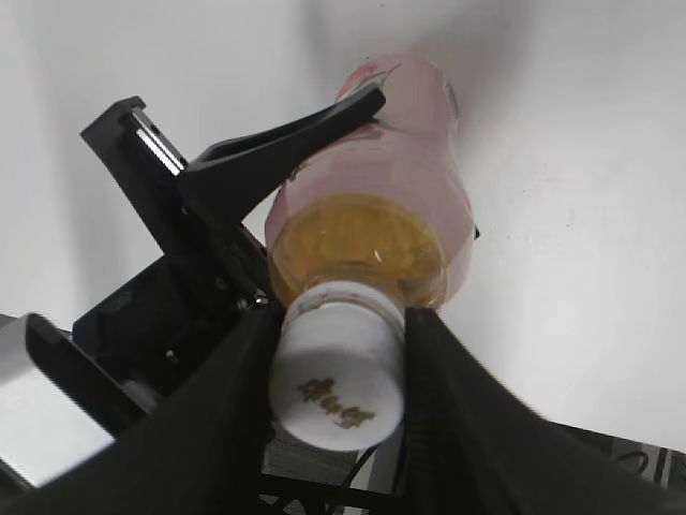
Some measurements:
further back: the bottle at (375, 215) or the cap at (338, 380)	the bottle
pixel (538, 225) range from camera	30.1 cm
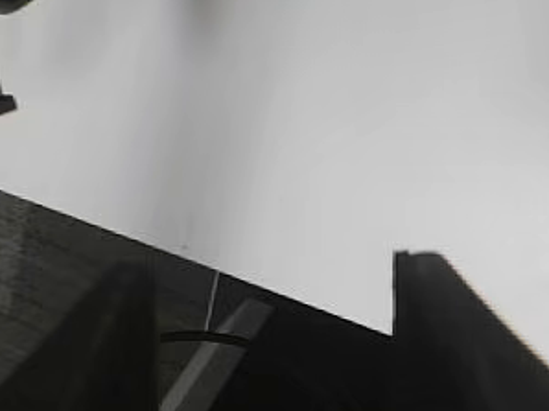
pixel (212, 120) range from camera	39.6 cm
